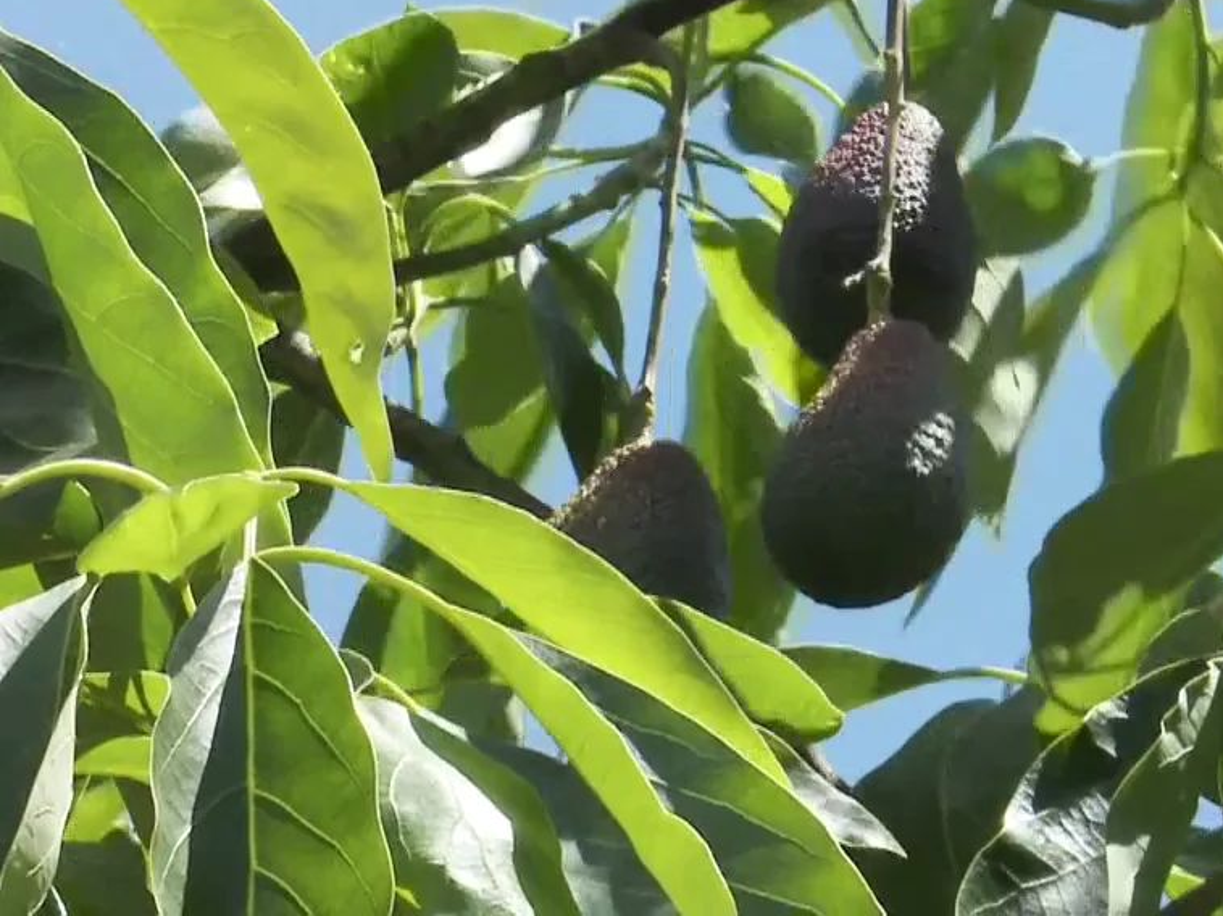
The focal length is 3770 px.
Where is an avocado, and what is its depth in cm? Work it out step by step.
Location: (872, 473)
Endpoints: (831, 605), (920, 323)
Apparent span = √((920 - 831)² + (605 - 323)²) = 296 px
True span ≈ 9.7 cm
Distance = focal length · true span / apparent span = 3770 · 9.7 / 296 = 123.5 cm
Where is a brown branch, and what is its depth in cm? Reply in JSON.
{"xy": [620, 45], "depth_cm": 134.7}
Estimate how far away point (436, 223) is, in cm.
156.0
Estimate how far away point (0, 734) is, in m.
0.974
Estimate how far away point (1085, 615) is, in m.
1.242
